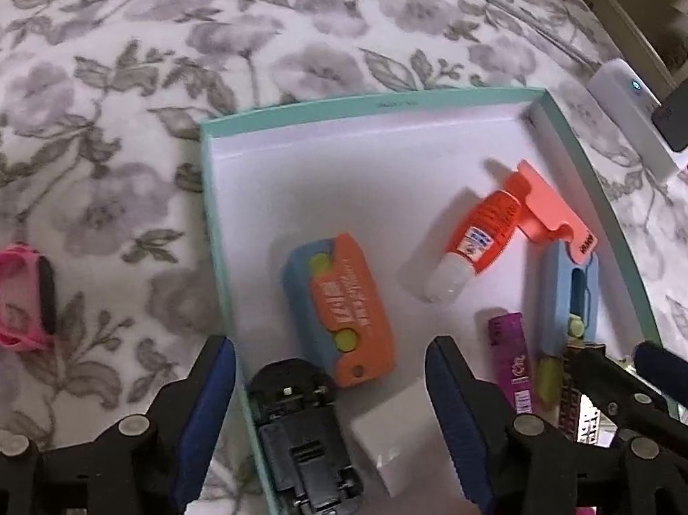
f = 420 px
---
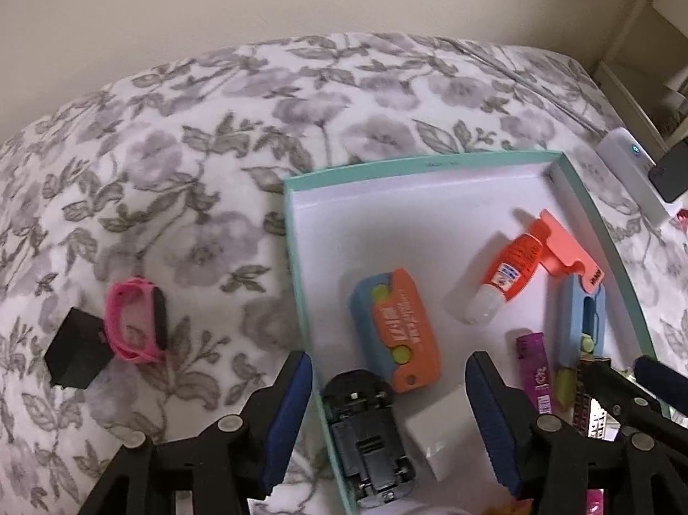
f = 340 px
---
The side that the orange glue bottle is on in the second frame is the right.
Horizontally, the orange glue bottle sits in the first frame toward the right.
